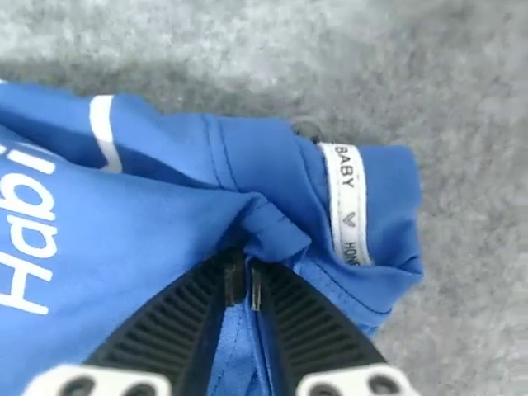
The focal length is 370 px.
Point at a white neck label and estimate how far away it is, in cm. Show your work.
Position in the image: (346, 202)
Opposite edges: (338, 144), (358, 264)
Apparent span = √((358 - 338)² + (264 - 144)²) = 122 px
Physical span ≈ 4.0 cm
Depth = focal length · physical span / apparent span = 370 · 4.0 / 122 = 12.1 cm
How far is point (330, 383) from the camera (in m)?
0.073
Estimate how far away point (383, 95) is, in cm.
11.6
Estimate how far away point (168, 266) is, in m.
0.124
